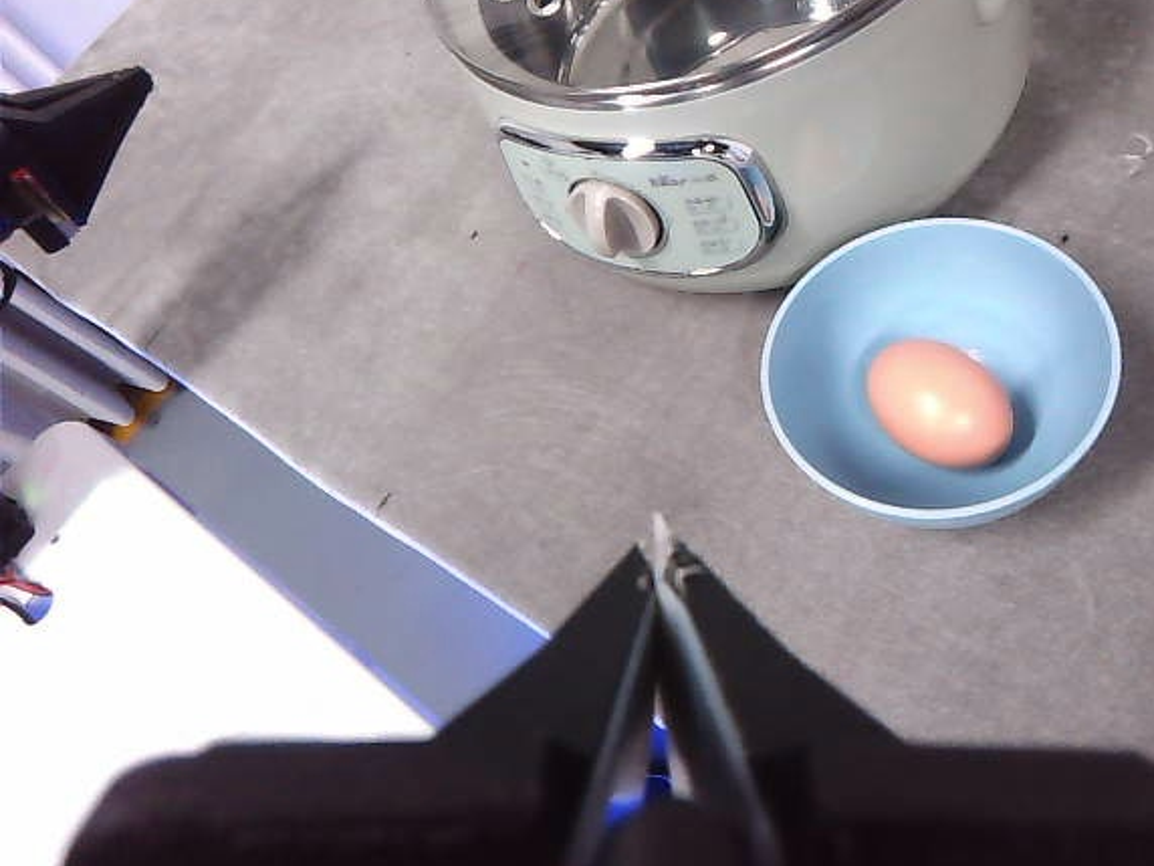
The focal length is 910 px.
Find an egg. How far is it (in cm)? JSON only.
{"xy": [939, 400], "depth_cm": 33.1}
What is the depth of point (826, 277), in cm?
35.3
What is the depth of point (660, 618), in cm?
11.2
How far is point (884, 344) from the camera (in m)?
0.37
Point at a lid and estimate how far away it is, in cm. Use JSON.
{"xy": [575, 7], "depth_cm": 44.6}
